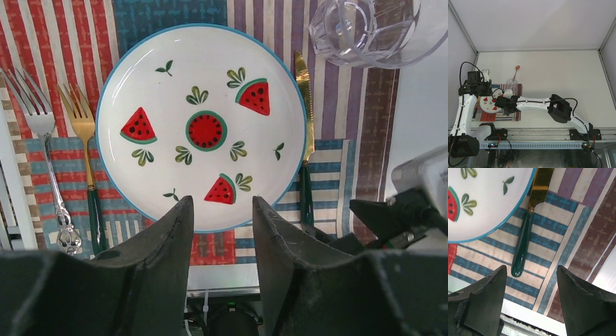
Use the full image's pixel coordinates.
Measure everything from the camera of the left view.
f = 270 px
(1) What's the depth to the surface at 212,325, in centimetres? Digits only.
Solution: 32.9
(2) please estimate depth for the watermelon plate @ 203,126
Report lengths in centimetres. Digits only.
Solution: 27.7
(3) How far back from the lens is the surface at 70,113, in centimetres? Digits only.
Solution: 27.1
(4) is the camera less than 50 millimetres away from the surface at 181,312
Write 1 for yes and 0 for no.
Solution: 0
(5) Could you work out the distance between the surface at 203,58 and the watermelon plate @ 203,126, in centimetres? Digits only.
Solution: 6.5
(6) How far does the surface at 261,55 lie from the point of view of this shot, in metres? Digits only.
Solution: 0.251
